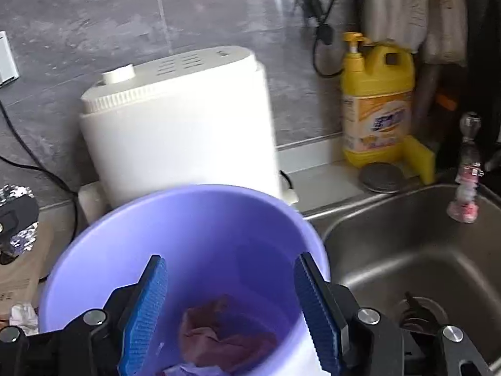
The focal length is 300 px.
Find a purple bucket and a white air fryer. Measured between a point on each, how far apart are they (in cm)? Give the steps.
Purple bucket: pixel (110, 247), depth ≈ 24.4 cm
White air fryer: pixel (179, 129), depth ≈ 25.9 cm
Offset across the image ≈ 11.8 cm
Depth offset = 25.9 − 24.4 = 1.5 cm
Distance = √(offset across the image² + depth offset²) = √(11.8² + 1.5²) = 11.9 cm
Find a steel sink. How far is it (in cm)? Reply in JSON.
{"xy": [450, 267], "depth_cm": 45.2}
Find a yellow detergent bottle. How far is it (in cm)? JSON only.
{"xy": [376, 99], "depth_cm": 44.9}
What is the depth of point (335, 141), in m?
0.547
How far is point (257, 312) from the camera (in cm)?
29.5
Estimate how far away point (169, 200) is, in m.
0.262
